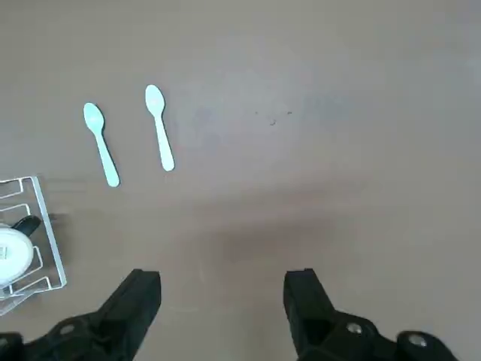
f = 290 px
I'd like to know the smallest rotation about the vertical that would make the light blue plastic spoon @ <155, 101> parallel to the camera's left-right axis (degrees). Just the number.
79
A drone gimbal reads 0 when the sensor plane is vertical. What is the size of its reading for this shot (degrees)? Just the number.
83
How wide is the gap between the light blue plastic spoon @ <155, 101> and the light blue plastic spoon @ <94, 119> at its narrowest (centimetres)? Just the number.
8.4
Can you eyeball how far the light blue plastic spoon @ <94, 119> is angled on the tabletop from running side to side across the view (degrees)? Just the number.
78
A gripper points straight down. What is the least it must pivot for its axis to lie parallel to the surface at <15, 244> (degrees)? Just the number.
54
